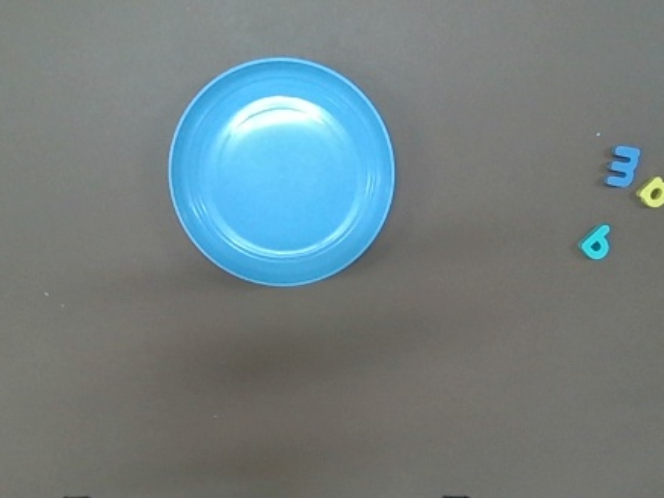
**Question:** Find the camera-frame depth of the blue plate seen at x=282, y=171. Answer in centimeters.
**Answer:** 53.7

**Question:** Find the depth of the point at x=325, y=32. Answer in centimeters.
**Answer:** 52.4

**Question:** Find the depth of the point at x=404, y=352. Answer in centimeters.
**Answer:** 58.6

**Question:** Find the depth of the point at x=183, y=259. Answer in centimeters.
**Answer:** 55.2

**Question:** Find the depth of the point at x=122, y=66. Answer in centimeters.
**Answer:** 51.6

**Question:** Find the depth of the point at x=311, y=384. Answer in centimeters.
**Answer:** 58.6

